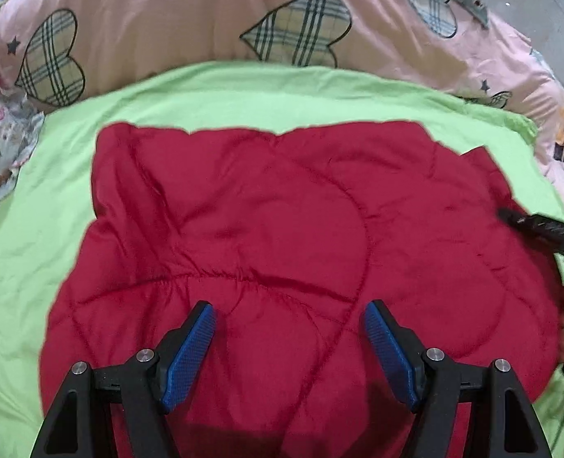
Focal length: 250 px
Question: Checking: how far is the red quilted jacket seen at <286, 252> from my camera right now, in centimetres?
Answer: 14.1

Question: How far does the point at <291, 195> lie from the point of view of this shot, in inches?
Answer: 6.3

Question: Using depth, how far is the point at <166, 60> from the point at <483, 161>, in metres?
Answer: 0.493

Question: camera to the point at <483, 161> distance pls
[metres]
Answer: 0.208

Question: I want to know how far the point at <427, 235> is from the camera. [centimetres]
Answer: 15.4

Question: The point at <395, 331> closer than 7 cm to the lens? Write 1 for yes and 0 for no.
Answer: 0

